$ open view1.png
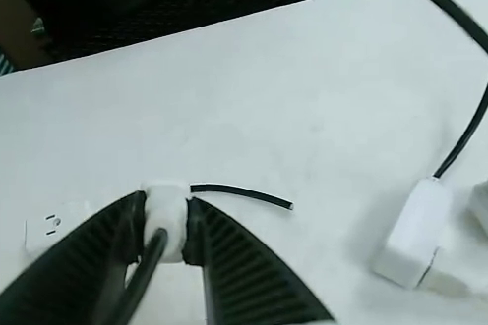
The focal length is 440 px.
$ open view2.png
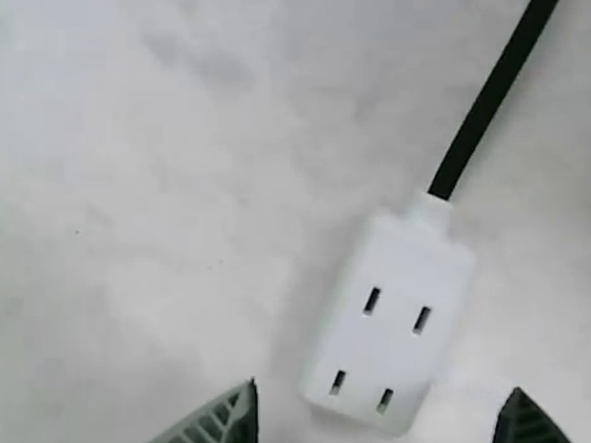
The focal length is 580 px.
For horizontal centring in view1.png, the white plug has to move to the left.
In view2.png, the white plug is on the right.
